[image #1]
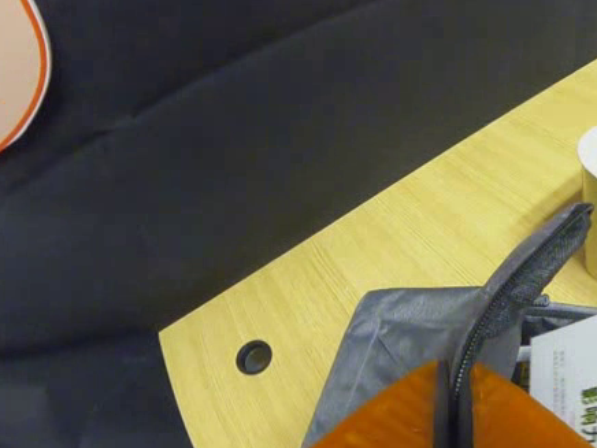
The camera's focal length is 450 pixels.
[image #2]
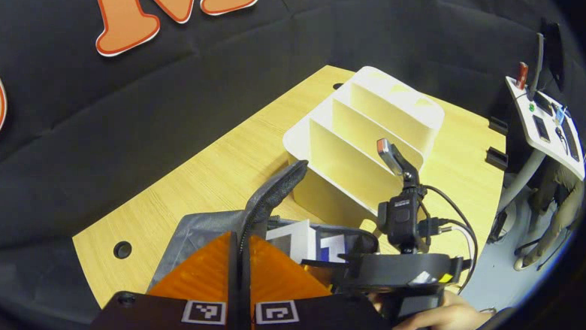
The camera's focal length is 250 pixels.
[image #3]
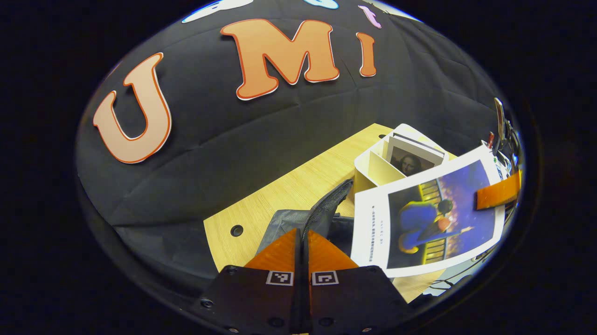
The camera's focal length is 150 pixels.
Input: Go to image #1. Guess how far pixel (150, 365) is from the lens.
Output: 701 mm
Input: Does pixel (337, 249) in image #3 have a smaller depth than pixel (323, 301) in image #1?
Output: yes
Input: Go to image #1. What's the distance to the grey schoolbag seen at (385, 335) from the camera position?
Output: 458 mm
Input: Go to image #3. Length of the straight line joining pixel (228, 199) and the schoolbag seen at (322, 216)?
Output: 507 mm
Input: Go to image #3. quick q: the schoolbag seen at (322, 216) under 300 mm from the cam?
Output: yes
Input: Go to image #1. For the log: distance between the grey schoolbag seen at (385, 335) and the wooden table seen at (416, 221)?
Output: 213 mm
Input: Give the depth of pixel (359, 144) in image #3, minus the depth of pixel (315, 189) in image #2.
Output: 305 mm
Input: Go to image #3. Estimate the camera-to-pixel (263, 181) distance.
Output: 609 mm
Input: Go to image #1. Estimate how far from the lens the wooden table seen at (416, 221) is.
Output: 598 mm
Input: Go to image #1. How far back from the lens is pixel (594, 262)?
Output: 392 mm
